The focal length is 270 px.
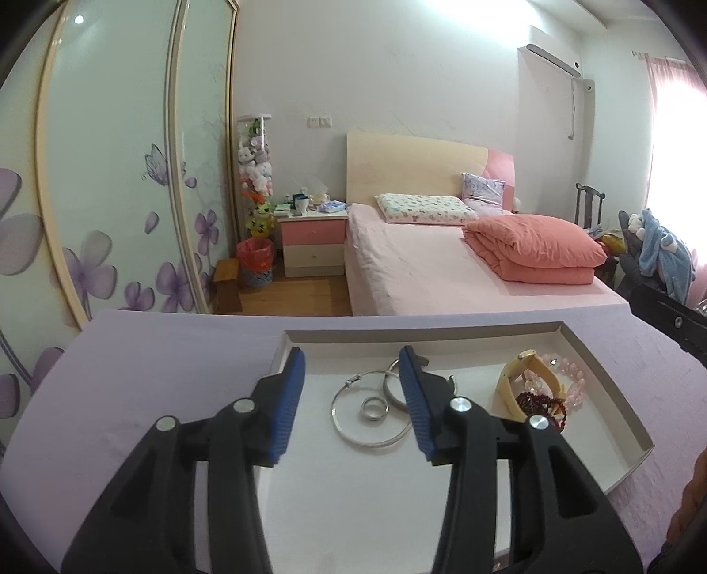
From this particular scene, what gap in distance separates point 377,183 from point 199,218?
1.285 metres

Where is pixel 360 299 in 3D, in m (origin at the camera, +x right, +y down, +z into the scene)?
(0.040, 0.049, 1.266)

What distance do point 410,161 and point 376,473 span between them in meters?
2.105

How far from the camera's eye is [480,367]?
0.815ft

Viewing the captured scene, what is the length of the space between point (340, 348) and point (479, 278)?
3.351 feet

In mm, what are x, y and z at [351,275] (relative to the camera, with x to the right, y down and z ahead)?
(-4, -73, 1546)

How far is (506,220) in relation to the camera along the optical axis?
3.835 feet

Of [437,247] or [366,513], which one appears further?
[437,247]

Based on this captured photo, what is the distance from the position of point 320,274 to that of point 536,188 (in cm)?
226.7

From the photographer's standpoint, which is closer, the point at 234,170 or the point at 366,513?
the point at 366,513

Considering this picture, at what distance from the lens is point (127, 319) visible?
0.291 meters

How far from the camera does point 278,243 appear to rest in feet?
6.479

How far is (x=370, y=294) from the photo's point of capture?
107.8 cm

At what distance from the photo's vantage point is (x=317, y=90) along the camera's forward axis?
1622mm

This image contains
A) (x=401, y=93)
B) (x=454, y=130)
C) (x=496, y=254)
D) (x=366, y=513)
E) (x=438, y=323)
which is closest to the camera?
(x=366, y=513)

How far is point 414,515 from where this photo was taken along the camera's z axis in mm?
129

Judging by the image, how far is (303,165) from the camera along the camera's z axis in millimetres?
1904
